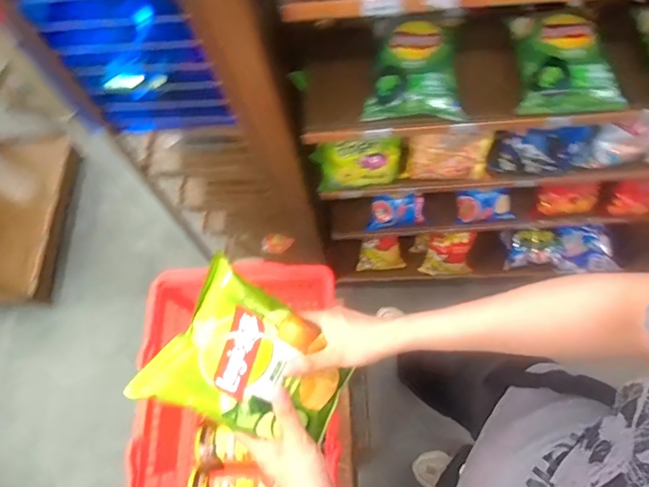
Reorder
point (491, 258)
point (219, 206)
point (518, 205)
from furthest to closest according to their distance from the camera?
point (491, 258) > point (518, 205) > point (219, 206)

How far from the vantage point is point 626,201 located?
4.027 feet

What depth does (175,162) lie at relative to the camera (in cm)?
88.8

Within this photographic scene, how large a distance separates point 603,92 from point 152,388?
827 mm

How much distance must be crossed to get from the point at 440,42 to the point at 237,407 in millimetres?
700

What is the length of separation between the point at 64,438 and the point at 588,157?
1.77 meters

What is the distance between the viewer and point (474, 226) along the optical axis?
1322 mm

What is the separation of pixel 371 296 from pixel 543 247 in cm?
63.4

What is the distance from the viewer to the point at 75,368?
5.270ft

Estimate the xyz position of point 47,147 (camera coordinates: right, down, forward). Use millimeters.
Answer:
(-1246, -432, 2148)

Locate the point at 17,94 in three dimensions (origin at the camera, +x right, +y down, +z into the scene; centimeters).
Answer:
(-124.0, -60.3, 193.8)

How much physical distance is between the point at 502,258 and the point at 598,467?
133.0cm

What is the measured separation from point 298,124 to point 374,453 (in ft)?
3.57

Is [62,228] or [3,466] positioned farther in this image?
[62,228]

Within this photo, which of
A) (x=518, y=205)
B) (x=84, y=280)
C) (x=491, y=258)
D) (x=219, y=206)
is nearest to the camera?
(x=219, y=206)

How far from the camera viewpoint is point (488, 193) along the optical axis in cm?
120.6

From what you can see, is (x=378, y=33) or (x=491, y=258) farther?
(x=491, y=258)

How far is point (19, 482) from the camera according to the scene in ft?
4.93

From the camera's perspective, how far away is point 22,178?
2.12 m

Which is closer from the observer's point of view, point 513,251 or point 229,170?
point 229,170

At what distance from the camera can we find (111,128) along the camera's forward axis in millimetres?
730

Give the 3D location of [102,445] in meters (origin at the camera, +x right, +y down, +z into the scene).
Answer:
(-0.731, 0.669, 1.563)

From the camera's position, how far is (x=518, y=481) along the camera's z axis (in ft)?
1.53
